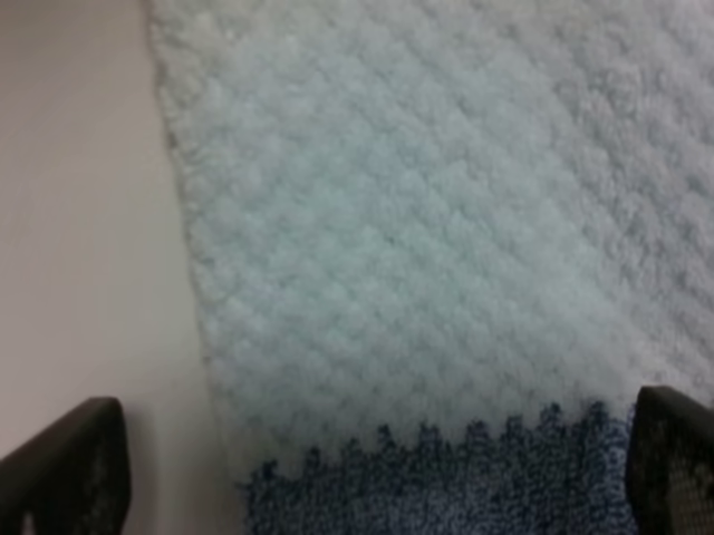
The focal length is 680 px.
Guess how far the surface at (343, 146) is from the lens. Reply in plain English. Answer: The depth is 4.6 inches.
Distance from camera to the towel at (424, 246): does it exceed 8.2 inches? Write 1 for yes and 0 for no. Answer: 0
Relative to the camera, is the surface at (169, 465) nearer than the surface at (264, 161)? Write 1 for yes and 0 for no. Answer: 0
